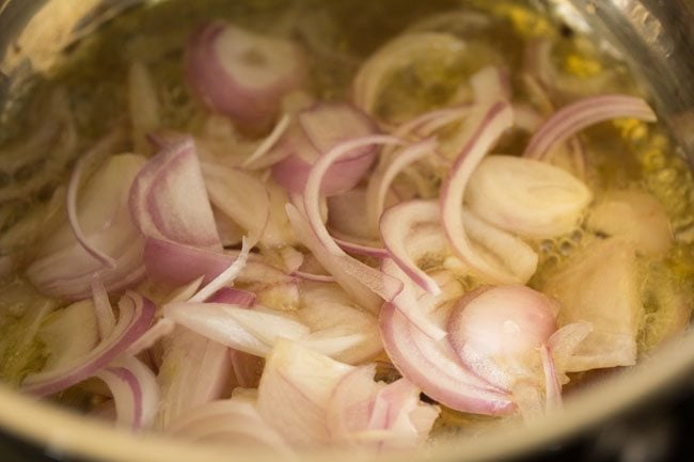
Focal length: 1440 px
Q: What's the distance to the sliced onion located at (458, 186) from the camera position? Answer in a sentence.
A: Relative to the camera, the sliced onion located at (458, 186) sits at a depth of 30.5 cm.
